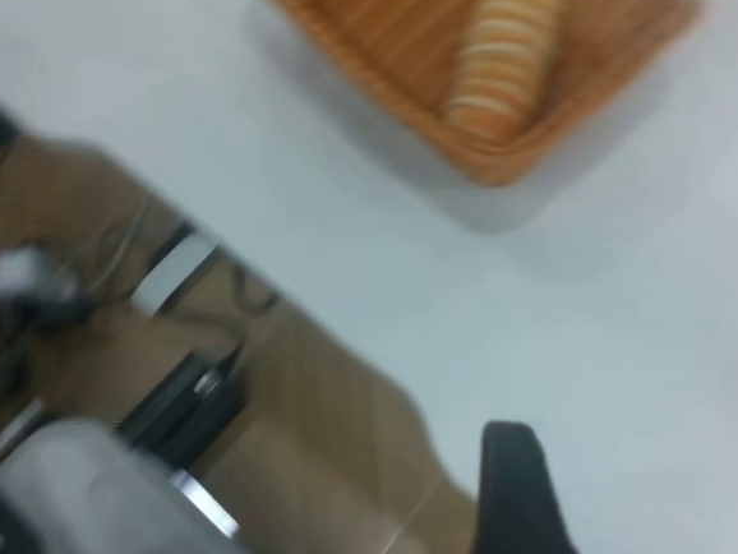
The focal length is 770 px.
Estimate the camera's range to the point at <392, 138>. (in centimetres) Around 57.4 cm.
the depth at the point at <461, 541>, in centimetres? I'd estimate 46.7 cm.
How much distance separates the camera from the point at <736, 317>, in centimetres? I'd say 50.6 cm.
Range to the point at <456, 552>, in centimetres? Around 46.6 cm.
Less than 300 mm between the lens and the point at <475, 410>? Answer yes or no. No.
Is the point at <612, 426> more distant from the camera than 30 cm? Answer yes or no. Yes.
